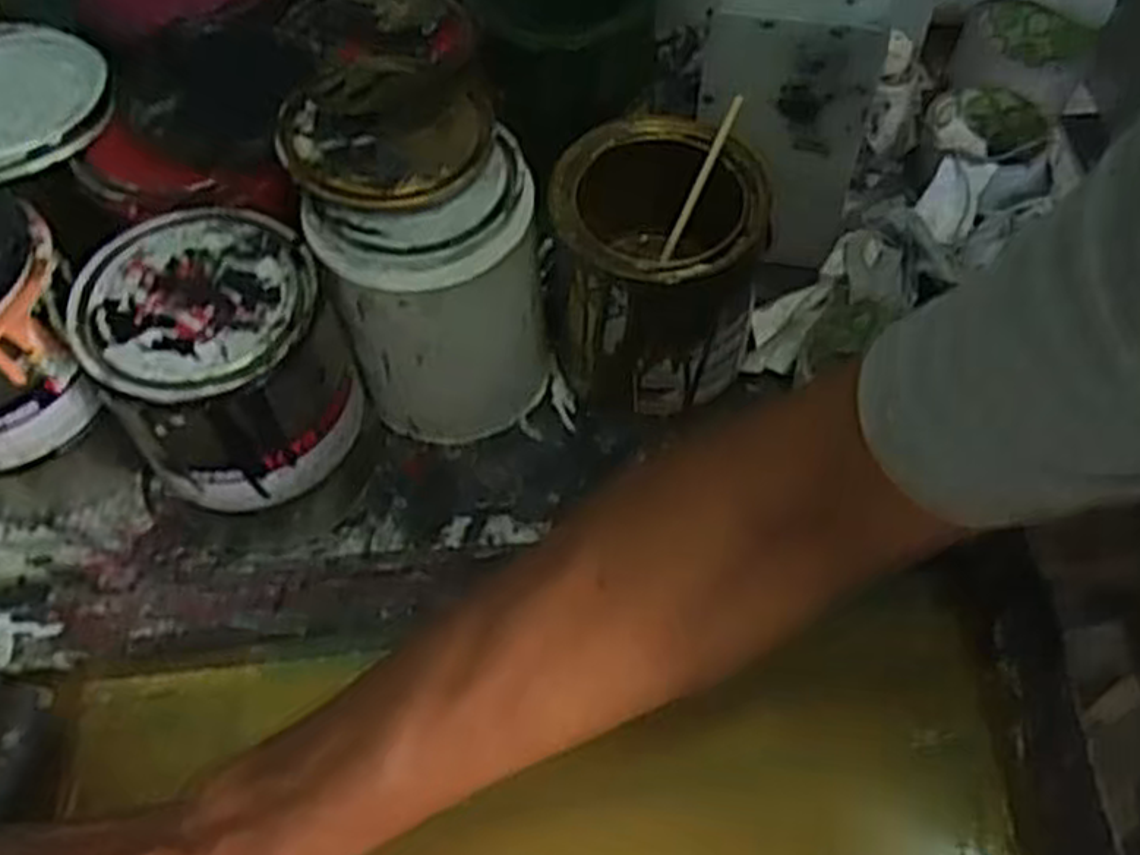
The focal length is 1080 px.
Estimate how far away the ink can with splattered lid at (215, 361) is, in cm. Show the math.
Edges: (145, 221), (298, 499)
Physical size ≈ 15.1 cm
Size in pixels = √((298 − 145)² + (499 − 221)²) = 317 px
Distance from the camera = focal length × physical size ÷ size in pixels = 1080 × 15.1 ÷ 317 = 51.4 cm
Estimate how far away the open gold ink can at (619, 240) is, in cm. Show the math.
Edges: (659, 116), (659, 419)
Physical size ≈ 16.2 cm
Size in pixels = 419 − 116 = 303 px
Distance from the camera = focal length × physical size ÷ size in pixels = 1080 × 16.2 ÷ 303 = 57.7 cm
